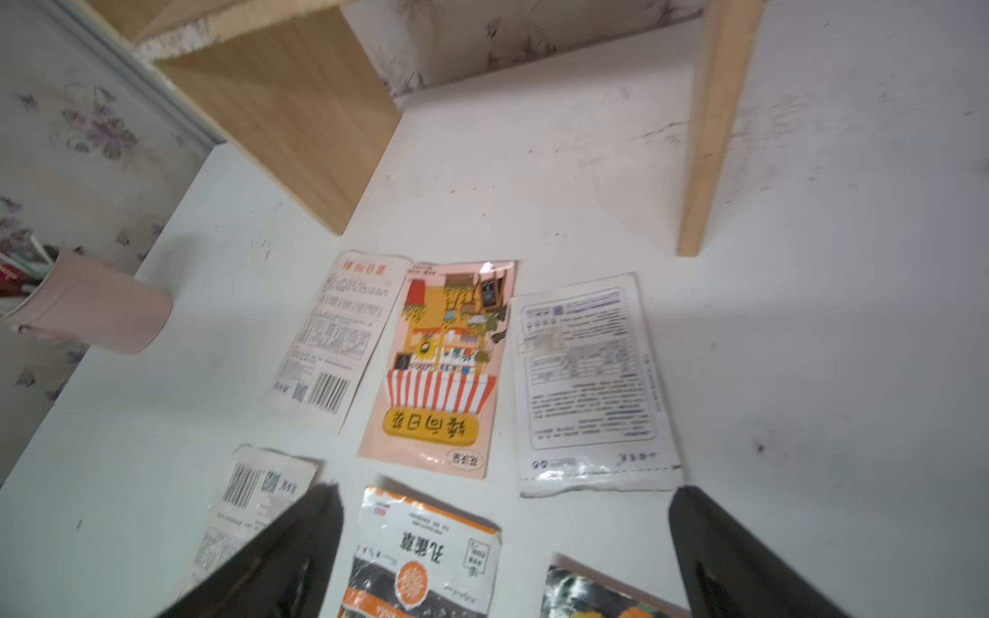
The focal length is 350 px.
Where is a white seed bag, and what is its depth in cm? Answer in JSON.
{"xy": [588, 384], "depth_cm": 25.6}
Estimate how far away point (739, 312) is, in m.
0.245
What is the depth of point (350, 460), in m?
0.296
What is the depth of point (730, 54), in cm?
14.3
